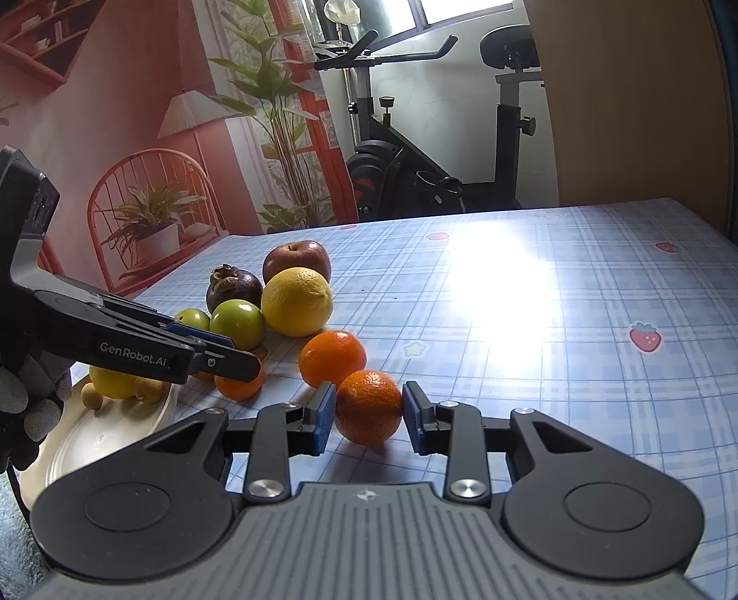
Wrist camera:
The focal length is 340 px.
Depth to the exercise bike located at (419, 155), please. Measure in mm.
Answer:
1068 millimetres.
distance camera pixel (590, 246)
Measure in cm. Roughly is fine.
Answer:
29 centimetres.
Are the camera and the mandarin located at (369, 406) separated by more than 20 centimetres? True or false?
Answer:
False.
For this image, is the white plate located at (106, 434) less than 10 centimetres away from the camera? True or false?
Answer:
False.
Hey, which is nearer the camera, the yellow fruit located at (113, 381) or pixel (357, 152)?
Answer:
The yellow fruit located at (113, 381).
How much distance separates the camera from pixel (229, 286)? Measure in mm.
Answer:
301 millimetres.
